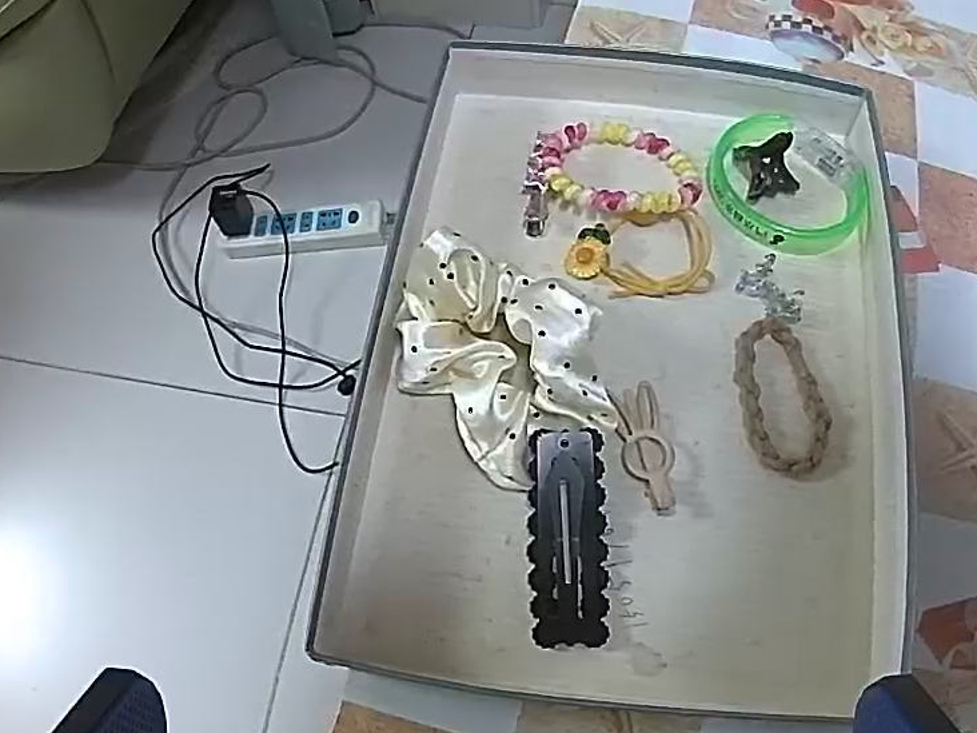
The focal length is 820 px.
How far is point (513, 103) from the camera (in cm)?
39.3
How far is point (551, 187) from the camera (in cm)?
35.3
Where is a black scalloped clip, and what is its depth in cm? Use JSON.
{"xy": [570, 542], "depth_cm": 30.2}
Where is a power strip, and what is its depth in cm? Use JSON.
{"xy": [307, 226], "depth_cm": 103.5}
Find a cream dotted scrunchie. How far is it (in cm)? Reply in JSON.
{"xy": [495, 354], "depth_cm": 30.9}
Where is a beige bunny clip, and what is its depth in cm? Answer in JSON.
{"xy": [650, 450], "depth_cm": 31.8}
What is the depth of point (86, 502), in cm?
94.7
